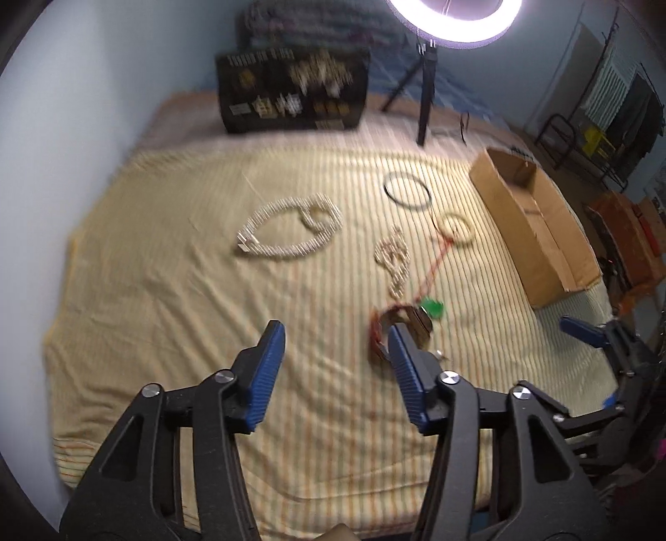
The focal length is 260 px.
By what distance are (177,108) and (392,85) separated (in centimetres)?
59.5

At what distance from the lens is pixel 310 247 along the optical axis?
0.27 m

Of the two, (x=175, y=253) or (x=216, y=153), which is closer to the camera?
(x=175, y=253)

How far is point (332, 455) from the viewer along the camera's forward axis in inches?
6.83

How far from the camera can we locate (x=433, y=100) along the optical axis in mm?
607

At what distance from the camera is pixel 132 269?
0.23 metres

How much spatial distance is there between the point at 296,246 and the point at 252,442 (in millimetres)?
199

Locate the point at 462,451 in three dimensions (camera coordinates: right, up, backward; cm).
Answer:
(3.2, -4.7, -4.4)

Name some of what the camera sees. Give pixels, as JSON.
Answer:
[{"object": "pale beaded bracelet", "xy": [457, 228]}, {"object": "pearl necklace", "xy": [287, 230]}, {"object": "dark thin bangle", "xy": [406, 191]}, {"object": "small beaded strand", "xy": [393, 259]}]

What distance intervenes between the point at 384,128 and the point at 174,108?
45.0cm

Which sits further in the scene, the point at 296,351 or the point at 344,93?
the point at 344,93

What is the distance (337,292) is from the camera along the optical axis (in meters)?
0.25

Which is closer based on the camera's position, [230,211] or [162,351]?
[162,351]

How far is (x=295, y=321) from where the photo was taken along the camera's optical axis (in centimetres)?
23.0

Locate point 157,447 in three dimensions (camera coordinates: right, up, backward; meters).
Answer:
(-0.047, -0.049, -0.042)

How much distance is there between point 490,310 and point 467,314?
39 millimetres

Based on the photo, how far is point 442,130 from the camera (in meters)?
0.47

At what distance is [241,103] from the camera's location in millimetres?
322
